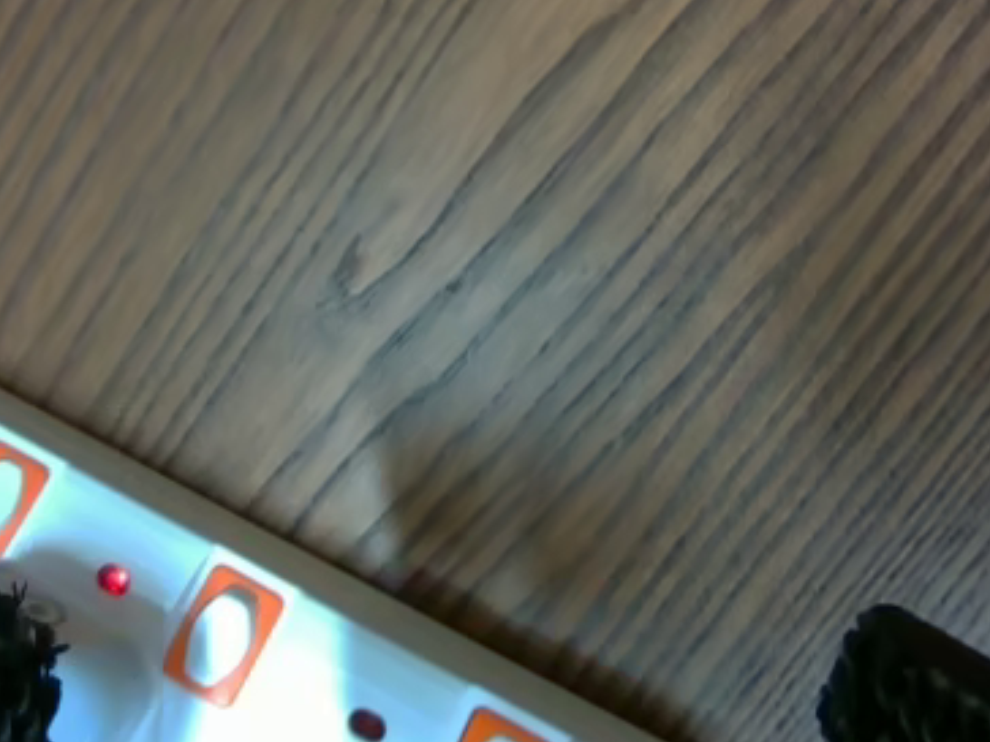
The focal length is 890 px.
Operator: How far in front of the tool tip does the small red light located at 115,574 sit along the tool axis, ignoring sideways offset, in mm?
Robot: 58 millimetres
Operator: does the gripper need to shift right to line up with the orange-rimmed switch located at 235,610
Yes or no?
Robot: no
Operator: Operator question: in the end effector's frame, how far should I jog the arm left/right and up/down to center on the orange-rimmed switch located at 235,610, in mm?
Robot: 41 millimetres left and 43 millimetres down
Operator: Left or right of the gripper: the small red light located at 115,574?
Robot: left
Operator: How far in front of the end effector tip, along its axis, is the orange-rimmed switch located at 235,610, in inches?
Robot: 2.0 inches
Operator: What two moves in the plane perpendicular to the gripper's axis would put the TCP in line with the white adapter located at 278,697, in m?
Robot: 0.032 metres left and 0.053 metres down
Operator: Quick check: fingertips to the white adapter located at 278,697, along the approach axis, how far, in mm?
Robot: 42 millimetres
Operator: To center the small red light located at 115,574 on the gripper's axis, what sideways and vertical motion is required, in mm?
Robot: 65 millimetres left and 40 millimetres down
